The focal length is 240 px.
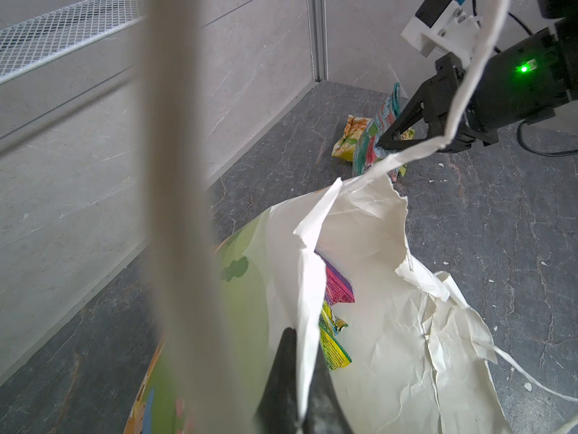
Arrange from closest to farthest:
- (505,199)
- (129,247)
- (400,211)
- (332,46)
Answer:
1. (400,211)
2. (505,199)
3. (129,247)
4. (332,46)

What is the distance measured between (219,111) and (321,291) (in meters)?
0.511

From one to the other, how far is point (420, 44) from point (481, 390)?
13.24 inches

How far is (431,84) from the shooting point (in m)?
0.214

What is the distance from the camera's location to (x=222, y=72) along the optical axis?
19.01 inches

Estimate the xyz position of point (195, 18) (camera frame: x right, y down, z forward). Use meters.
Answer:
(-0.158, -0.316, 0.408)

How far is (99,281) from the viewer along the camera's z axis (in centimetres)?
43.3

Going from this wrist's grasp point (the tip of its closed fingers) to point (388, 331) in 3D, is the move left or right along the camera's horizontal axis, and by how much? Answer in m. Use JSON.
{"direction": "right", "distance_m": 0.106}

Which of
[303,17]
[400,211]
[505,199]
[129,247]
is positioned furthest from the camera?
[303,17]

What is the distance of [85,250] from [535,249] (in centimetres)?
68.8

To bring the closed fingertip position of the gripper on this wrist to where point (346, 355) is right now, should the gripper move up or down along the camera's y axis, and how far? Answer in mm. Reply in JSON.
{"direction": "down", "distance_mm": 97}

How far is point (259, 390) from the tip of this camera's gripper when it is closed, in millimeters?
49

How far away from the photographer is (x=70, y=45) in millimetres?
225

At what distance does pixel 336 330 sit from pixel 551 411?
0.748 feet

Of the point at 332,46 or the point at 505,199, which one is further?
the point at 332,46

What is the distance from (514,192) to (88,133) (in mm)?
672

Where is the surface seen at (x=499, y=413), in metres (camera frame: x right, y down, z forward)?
(0.215, 0.187, 0.245)

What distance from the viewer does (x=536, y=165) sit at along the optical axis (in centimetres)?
41.1

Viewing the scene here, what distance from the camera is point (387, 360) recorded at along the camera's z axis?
258 mm

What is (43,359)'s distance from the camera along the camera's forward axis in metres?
0.375

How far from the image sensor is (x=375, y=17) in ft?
1.828

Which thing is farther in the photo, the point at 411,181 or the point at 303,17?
the point at 303,17

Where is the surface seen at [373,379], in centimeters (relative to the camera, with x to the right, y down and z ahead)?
(8.9, 15.8, 25.6)

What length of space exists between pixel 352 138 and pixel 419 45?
0.232 m

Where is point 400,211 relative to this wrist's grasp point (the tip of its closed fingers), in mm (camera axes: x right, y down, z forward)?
(74, -51, 68)

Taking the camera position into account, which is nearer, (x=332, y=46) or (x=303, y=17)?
(x=303, y=17)

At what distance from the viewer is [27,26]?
0.910 feet
